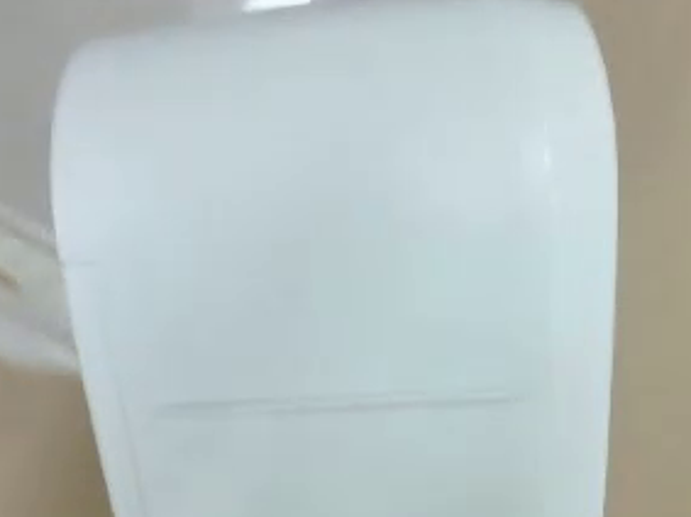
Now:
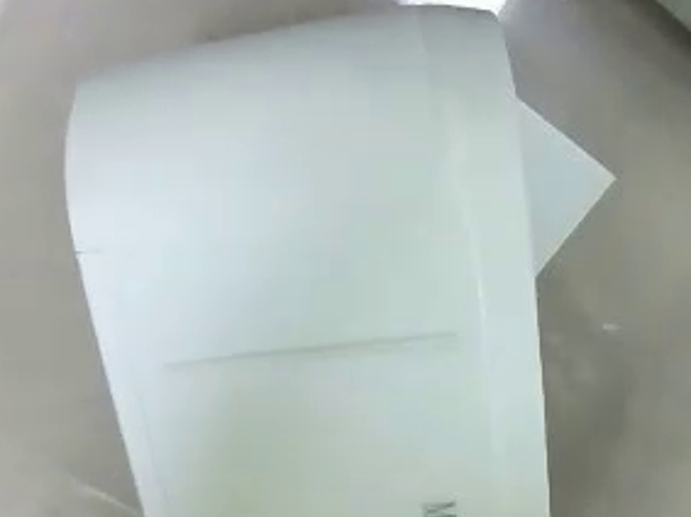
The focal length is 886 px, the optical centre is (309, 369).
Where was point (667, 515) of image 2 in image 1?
hidden
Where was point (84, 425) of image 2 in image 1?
out of view
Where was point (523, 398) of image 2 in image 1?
moved
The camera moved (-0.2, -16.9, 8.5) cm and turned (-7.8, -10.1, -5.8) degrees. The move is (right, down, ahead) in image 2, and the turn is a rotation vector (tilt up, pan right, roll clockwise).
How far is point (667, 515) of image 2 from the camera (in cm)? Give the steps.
In image 1: hidden, so can't triangulate
Depth ~ 17.7 cm
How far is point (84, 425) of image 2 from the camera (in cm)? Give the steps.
In image 1: out of view, so can't triangulate
Depth ~ 18.0 cm
